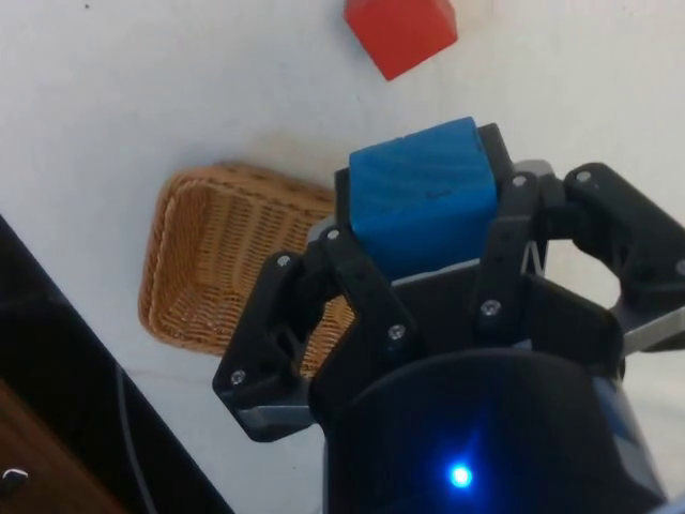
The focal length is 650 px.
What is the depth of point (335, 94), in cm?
46.5
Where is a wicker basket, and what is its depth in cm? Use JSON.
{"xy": [225, 216], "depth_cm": 53.5}
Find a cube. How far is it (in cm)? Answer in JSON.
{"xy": [400, 32], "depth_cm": 37.9}
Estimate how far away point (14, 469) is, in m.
0.948
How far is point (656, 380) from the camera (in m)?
0.659
